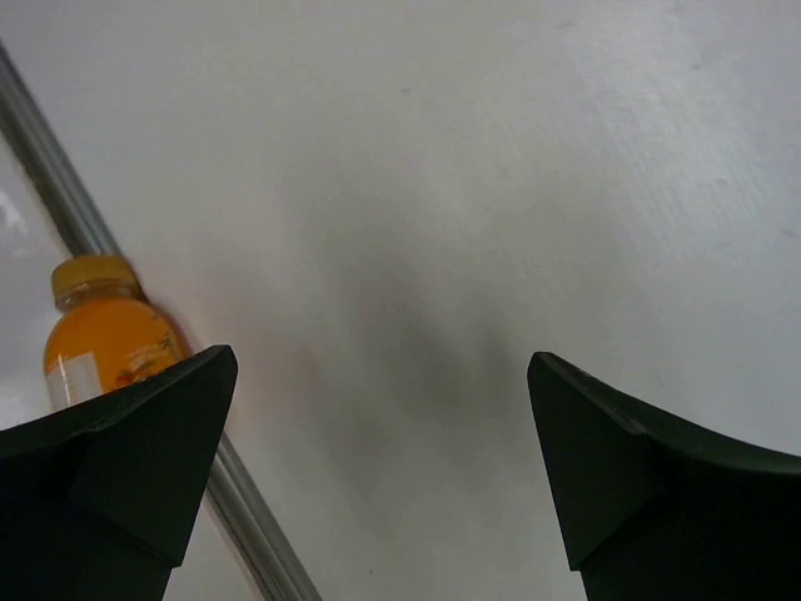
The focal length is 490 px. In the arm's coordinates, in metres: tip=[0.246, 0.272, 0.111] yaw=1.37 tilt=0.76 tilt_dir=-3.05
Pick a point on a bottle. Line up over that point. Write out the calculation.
Bottle: pixel (113, 341)
Where the gripper would land: (440, 311)
Error right in the image: about -0.152 m
Error up in the image: about -0.016 m
Image right, in the arm's axes = (cos(yaw), sin(yaw)) = (cos(1.37), sin(1.37)) = (0.199, 0.980)
Image up, in the arm's axes = (-sin(yaw), cos(yaw)) = (-0.980, 0.199)
Move = error right * image right + error up * image up = -0.152 * (0.199, 0.980) + (-0.016) * (-0.980, 0.199) = (-0.015, -0.152) m
Goal = tip + move = (0.246, 0.272) + (-0.015, -0.152) = (0.231, 0.120) m
Length of the move = sqrt((-0.015)^2 + (-0.152)^2) = 0.153 m
Lined up to begin with (within 0.02 m)? 0.153 >= 0.02, so no
